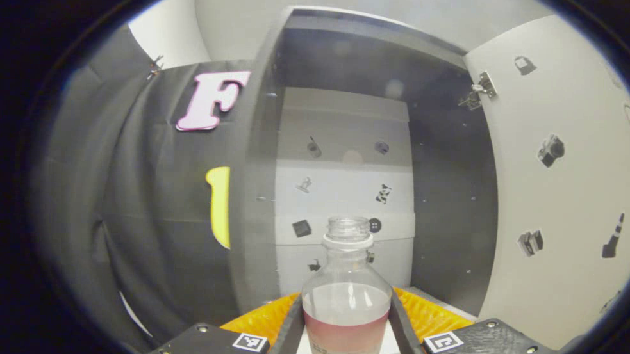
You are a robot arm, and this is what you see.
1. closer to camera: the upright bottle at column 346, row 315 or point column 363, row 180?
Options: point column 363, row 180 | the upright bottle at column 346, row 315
the upright bottle at column 346, row 315
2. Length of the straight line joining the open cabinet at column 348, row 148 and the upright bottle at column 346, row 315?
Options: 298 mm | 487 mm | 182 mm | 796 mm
487 mm
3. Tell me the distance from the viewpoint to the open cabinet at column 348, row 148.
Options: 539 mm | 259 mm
539 mm
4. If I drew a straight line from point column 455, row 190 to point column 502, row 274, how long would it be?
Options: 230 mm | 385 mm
230 mm
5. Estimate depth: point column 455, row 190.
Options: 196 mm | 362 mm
362 mm
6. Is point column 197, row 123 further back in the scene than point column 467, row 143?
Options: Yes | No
Yes
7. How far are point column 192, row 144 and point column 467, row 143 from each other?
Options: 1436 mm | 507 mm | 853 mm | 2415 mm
853 mm
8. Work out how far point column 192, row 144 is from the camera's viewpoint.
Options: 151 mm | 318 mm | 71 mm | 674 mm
674 mm
